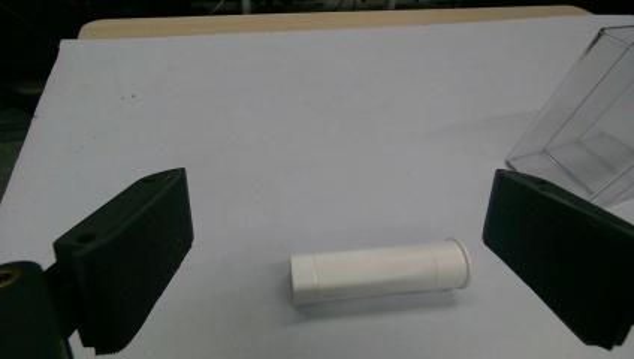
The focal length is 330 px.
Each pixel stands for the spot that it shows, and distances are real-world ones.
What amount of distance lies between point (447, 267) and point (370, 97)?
0.582 ft

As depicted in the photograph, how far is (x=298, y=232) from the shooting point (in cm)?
19.3

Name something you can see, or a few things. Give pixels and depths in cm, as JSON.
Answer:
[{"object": "white tube", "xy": [379, 269], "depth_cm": 15.8}]

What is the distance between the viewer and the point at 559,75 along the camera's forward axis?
360 millimetres

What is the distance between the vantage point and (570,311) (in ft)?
0.244

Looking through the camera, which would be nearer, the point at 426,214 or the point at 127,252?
the point at 127,252

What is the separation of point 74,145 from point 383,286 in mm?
220

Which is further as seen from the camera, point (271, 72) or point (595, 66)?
point (271, 72)

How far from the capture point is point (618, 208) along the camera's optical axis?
226mm

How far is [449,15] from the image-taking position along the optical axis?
0.492m

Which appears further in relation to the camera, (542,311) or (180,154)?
(180,154)

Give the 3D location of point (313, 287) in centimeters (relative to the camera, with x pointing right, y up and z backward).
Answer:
(-0.2, -5.0, -15.2)

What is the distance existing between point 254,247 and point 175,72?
0.630 feet

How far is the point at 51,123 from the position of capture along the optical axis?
0.755 ft

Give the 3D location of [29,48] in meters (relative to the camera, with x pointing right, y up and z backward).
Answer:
(-0.875, 0.399, -0.980)

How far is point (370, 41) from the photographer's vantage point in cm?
36.9

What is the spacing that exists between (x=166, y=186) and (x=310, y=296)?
0.097 metres

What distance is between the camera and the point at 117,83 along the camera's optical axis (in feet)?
0.880
